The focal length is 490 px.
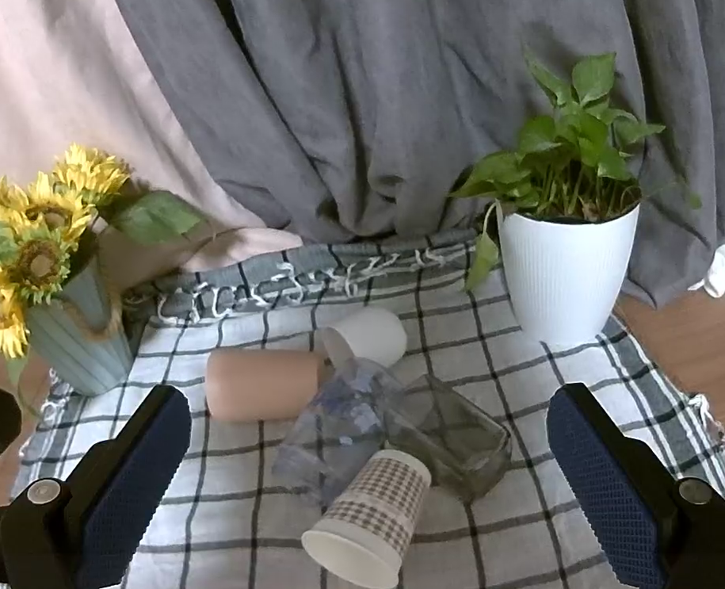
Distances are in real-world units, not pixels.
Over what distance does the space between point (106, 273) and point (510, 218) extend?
0.429 meters

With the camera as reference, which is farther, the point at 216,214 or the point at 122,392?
the point at 216,214

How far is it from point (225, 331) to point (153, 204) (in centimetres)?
17.9

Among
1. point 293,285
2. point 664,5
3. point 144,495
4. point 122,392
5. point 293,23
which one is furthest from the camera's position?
point 293,285

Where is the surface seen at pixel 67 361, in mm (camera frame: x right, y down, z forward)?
(-336, 82, 482)

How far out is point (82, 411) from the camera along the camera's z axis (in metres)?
0.512

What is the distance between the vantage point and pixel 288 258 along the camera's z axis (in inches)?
24.51

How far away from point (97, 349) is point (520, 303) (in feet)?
1.539

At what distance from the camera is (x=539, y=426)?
0.402 metres

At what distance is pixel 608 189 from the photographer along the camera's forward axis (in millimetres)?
398

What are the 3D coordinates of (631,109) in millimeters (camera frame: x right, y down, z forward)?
(272, -182, 412)

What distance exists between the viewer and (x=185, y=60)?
1.437ft

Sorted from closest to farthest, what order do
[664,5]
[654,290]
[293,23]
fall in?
[664,5] → [293,23] → [654,290]

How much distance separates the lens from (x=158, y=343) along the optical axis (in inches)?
23.27

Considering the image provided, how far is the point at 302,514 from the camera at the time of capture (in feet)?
1.238

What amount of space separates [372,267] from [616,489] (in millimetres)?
533

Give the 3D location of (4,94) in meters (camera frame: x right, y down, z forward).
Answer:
(-0.446, -0.235, 0.445)

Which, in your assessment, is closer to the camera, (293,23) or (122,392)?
(293,23)

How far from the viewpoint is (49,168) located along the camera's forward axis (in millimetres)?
515

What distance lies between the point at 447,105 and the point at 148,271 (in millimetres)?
439

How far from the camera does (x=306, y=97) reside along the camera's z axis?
19.13 inches

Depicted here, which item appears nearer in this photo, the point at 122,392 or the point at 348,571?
the point at 348,571

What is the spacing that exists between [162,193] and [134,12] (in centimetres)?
21.3
